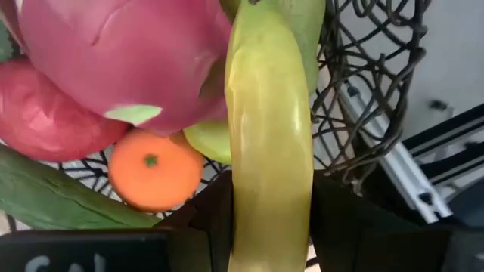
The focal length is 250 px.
| claw tip to the large pink dragonfruit near 129,56 distance (metres) | 0.080 |
| lateral correction for the small round orange toy fruit near 153,169 | left |
| the red rounded fruit near 52,120 L-R distance from jaws (metres) | left by 0.130 |
| fingertips → the long yellow-green plastic banana near 270,143 (metres) | 0.032 |
| Wrist camera up/down from the gripper's centerline toward the red rounded fruit near 52,120 | up |
